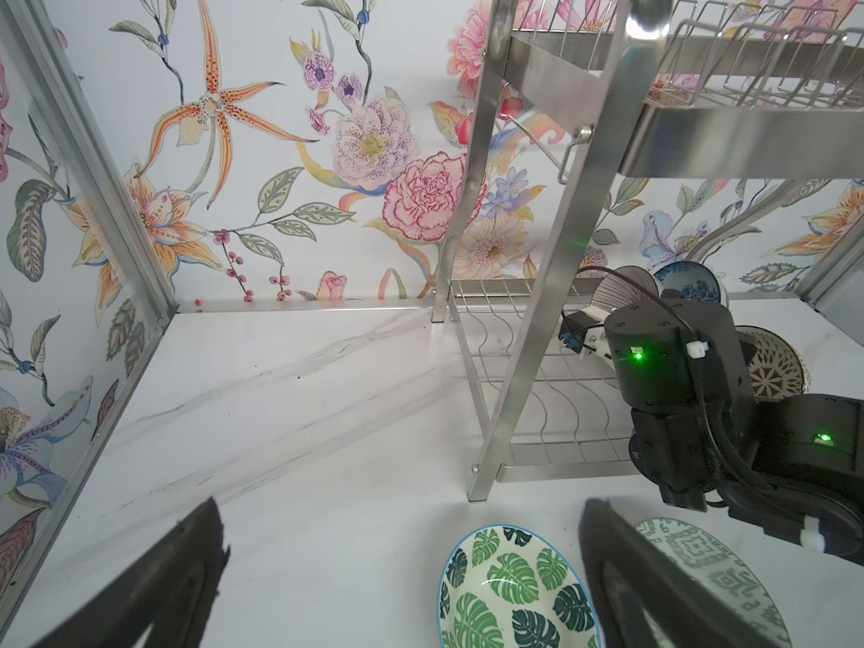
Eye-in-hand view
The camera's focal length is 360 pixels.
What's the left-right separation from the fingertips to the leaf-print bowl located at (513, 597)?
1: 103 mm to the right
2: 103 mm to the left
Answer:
1
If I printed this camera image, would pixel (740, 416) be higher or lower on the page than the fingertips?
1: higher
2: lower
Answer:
1
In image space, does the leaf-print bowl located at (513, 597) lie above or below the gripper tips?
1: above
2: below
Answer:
2
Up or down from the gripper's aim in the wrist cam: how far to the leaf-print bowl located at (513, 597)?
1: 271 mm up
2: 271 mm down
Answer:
2
